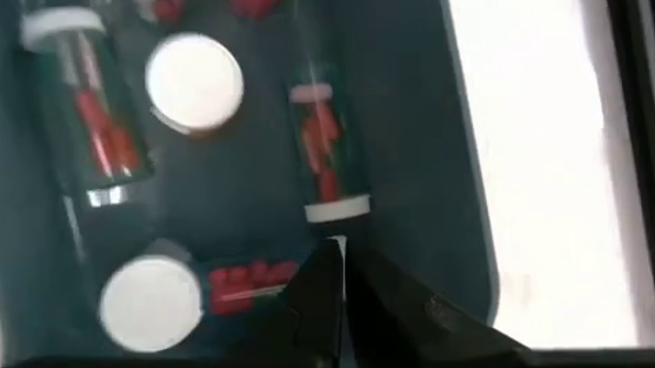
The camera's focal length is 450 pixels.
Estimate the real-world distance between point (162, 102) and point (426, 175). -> Roughly 86 mm.
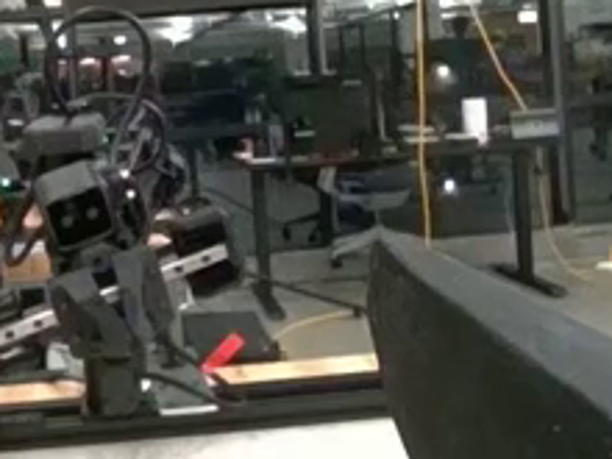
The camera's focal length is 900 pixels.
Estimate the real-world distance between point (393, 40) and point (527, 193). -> Roughly 1003 mm.
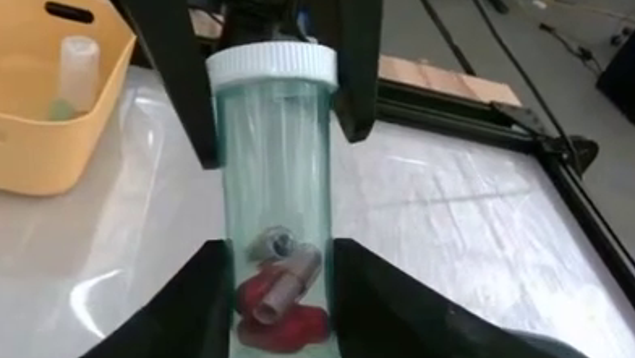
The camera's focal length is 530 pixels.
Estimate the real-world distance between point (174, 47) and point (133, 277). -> Roughly 275 mm.
